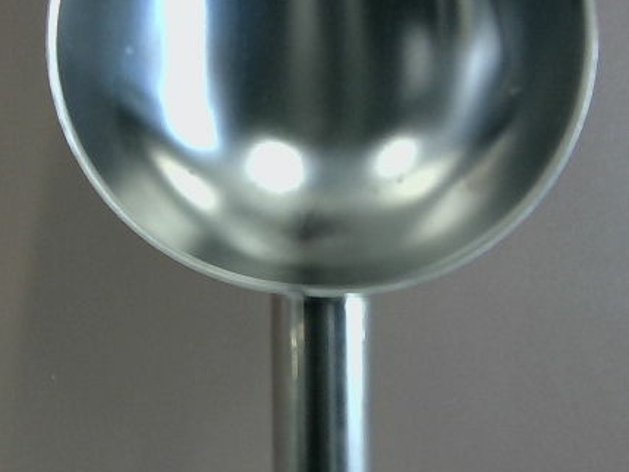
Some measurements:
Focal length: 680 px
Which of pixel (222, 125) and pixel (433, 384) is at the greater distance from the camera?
Pixel (433, 384), it's more distant.
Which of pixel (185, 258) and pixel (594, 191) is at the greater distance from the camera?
Pixel (594, 191), it's more distant.
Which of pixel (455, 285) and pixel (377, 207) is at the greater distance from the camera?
Pixel (455, 285), it's more distant.
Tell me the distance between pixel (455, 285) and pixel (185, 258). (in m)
Around 0.167 m.
